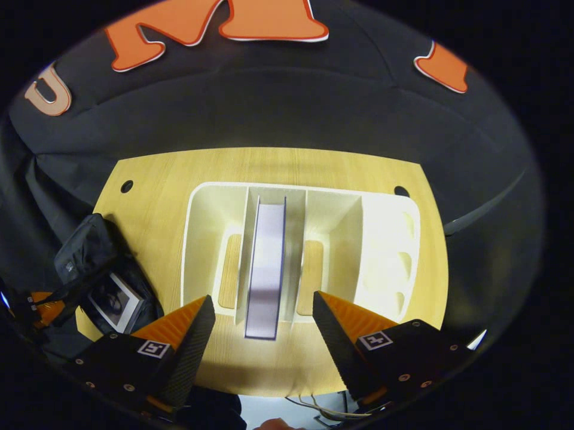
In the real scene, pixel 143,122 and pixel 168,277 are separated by 44.7 cm, point to point.
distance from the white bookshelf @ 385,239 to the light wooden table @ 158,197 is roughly 54.2 cm
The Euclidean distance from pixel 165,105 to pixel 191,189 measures 26.0 cm.
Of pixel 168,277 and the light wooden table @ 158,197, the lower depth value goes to pixel 168,277.
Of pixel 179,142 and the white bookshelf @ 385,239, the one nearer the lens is the white bookshelf @ 385,239.
